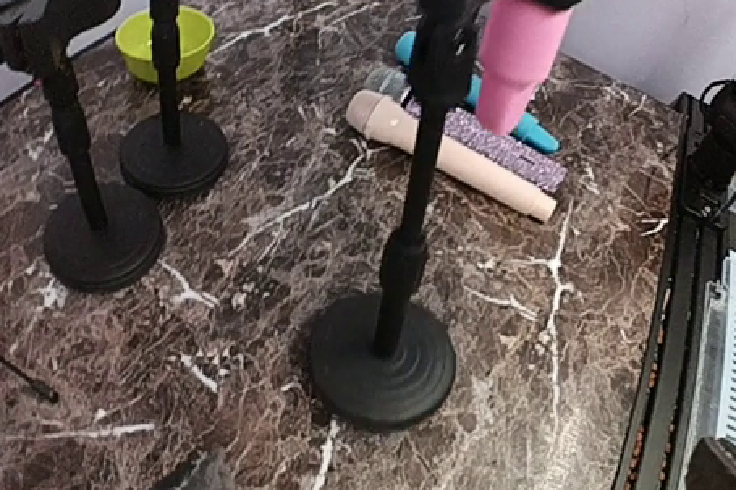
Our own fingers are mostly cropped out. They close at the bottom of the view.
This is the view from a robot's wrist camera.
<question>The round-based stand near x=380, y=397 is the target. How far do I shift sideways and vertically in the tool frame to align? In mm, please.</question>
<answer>53 mm left, 188 mm down.</answer>
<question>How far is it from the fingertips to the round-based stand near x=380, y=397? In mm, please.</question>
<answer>About 286 mm.</answer>
